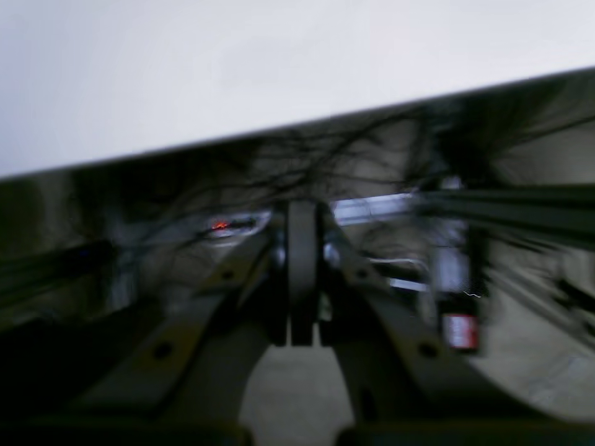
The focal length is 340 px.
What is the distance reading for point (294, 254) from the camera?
0.095 m

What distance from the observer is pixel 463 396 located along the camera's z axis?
0.168 ft

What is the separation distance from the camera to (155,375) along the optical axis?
5.5 cm

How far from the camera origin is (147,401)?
0.167 ft

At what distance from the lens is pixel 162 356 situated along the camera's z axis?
60mm

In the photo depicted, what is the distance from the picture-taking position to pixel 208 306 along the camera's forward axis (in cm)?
7.2

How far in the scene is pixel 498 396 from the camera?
52mm
